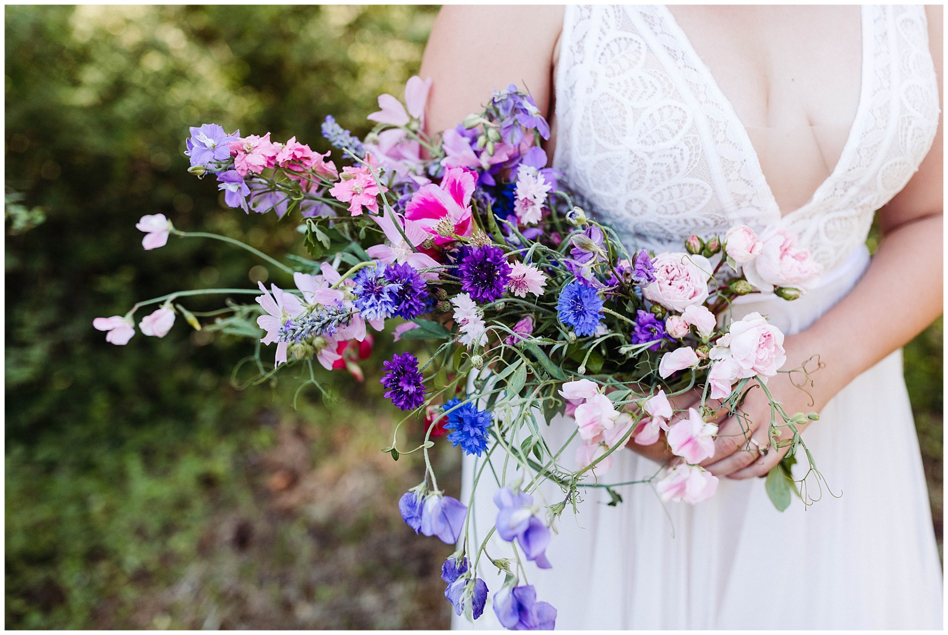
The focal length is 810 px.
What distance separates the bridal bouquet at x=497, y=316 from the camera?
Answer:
The bridal bouquet at x=497, y=316 sits about 614 mm away.
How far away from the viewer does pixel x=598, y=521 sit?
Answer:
I'd say 815 mm.
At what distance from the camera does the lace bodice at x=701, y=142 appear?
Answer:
It's roughly 697 mm from the lens.
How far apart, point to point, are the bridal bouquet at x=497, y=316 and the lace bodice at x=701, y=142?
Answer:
It's about 247 mm.
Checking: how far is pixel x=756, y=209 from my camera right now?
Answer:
About 729 mm.
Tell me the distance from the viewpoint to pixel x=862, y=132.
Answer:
Close to 719 mm.
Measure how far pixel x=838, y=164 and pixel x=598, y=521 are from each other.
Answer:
The distance is about 409 mm.
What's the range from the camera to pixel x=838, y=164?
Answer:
I'd estimate 725 mm.
